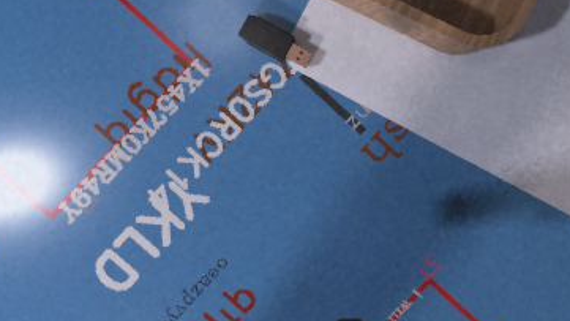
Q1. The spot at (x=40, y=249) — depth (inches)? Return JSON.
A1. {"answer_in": 10.3}

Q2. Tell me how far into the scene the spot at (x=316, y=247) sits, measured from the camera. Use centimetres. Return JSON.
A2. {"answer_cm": 25.3}

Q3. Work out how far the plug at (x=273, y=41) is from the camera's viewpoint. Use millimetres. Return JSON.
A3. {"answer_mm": 229}

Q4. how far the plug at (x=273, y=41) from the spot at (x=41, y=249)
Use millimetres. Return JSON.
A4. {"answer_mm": 165}

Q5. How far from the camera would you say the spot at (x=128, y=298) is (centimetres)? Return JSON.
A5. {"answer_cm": 26.2}

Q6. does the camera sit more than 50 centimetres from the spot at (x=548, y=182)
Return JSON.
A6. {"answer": false}

